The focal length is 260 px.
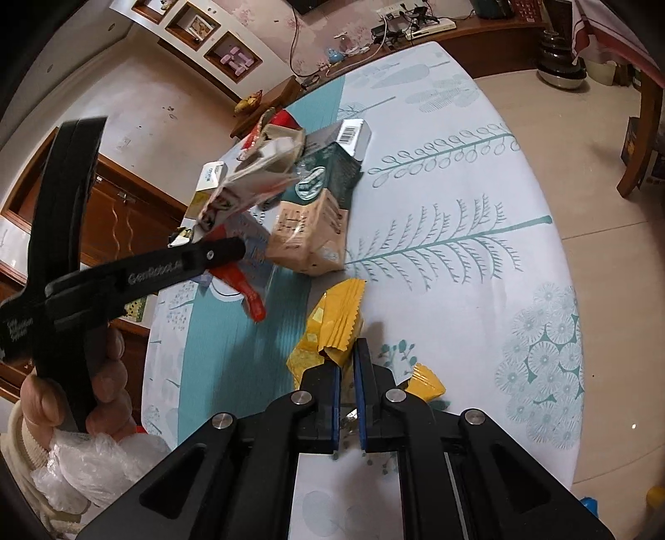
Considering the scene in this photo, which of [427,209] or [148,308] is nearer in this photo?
[427,209]

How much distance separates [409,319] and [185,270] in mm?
146

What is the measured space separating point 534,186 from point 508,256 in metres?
0.057

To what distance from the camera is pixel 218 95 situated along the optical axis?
265.5 centimetres

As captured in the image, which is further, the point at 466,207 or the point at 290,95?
the point at 290,95

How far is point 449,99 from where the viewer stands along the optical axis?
0.622 ft

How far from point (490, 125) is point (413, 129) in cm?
7.5

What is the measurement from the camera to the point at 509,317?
116 mm

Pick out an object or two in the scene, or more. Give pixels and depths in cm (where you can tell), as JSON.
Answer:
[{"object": "small yellow scrap", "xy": [424, 380]}, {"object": "plastic bag", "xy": [92, 470]}, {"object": "yellow wrapper", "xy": [333, 328], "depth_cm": 11.3}]

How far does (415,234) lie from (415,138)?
0.103 metres

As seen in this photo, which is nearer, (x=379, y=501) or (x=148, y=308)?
(x=379, y=501)

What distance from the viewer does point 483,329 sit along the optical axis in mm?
123

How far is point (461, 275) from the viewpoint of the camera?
0.464 feet

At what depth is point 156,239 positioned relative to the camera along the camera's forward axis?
2.091 m

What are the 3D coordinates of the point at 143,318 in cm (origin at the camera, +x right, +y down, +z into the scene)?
(-179.9, 30.6, 175.4)

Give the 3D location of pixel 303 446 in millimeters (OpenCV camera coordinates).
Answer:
(-12, 48, 64)

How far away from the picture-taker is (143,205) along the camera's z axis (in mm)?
1907

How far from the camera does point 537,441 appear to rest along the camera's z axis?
8.0 centimetres
